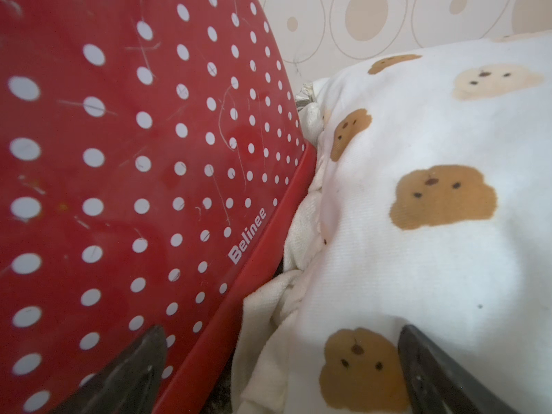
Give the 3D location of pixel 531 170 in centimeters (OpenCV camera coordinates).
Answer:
(9.9, -1.3, 8.6)

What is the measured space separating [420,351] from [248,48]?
16.7cm

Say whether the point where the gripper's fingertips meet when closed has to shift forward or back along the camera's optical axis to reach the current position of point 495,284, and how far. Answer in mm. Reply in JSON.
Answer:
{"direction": "back", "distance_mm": 20}

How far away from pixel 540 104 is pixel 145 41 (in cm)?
17.5

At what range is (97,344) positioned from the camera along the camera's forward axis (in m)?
0.094

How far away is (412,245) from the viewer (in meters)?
0.091

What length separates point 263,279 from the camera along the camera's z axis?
0.168 m

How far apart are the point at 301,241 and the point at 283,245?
0.016 metres

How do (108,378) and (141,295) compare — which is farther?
(141,295)

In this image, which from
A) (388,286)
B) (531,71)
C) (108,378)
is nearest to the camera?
(108,378)

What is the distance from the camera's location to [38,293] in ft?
0.256

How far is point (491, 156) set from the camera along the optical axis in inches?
3.80

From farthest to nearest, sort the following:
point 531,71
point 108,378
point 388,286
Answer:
point 531,71 > point 388,286 > point 108,378

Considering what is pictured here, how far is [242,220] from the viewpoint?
152 mm

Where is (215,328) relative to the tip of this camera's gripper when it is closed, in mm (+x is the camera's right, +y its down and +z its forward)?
(-39, 19, 46)

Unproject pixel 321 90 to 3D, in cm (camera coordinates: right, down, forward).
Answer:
(5.0, -12.0, 25.2)

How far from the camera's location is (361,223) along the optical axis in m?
0.108

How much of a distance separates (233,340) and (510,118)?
7.36 inches

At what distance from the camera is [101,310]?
0.093 metres

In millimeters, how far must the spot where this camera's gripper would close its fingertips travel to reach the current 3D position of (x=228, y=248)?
64

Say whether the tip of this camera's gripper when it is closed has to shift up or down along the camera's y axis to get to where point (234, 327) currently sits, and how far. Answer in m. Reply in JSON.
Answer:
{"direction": "down", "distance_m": 0.023}

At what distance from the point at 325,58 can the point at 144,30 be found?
352 mm

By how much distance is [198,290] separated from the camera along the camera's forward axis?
130 mm

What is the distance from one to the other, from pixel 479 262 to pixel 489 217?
17 mm

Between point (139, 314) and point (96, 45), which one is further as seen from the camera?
point (139, 314)

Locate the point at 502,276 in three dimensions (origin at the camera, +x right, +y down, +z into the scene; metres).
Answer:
(0.076, 0.022, 0.075)
